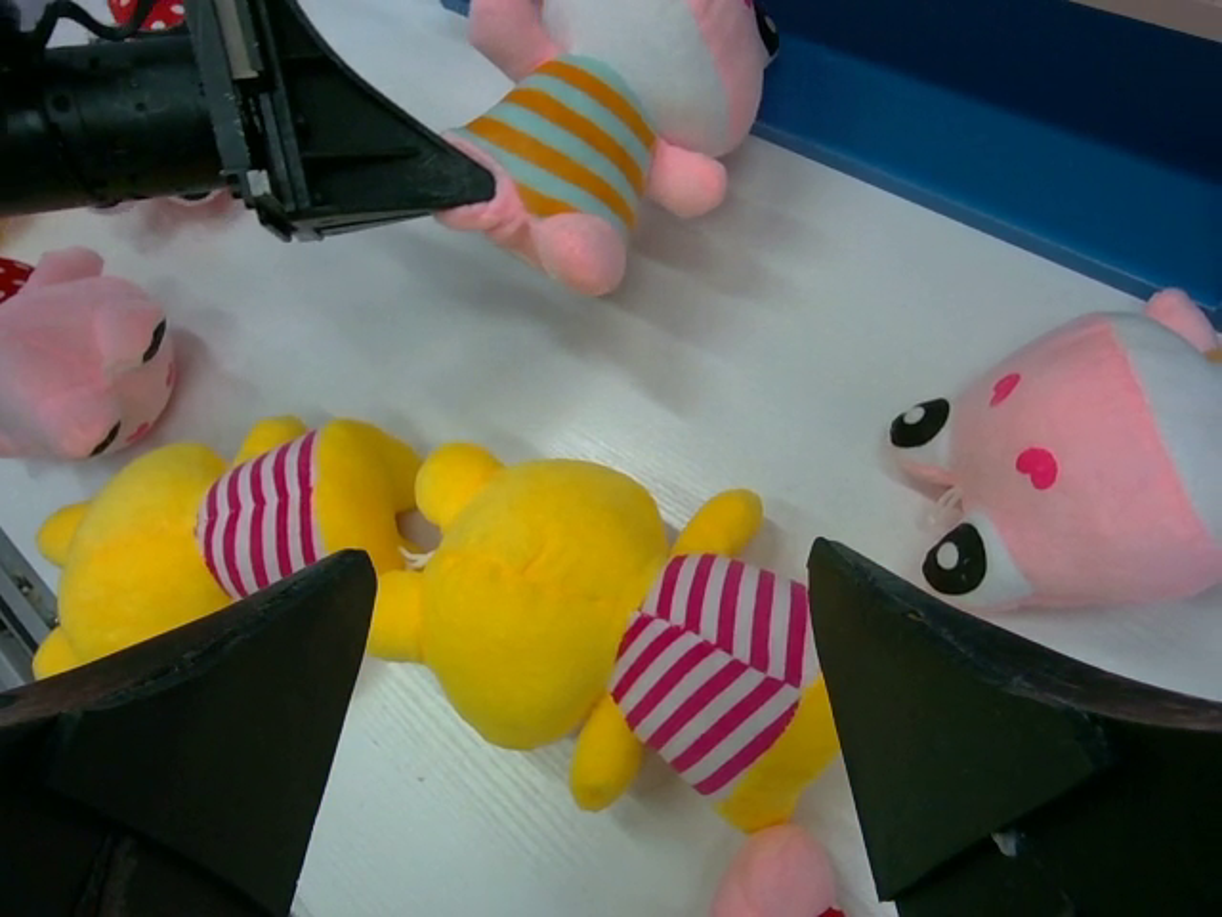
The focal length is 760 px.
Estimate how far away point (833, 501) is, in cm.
34.3
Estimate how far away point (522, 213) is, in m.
0.322
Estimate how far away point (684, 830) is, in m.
0.315
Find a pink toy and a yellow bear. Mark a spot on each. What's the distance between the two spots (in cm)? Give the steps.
Pink toy: at (1075, 467), depth ≈ 24.9 cm
Yellow bear: at (558, 619), depth ≈ 27.7 cm
Difference across the image ≈ 18.3 cm
Depth difference = 27.7 − 24.9 = 2.8 cm
Straight-line distance = √(difference across the image² + depth difference²) = √(18.3² + 2.8²) = 18.5 cm
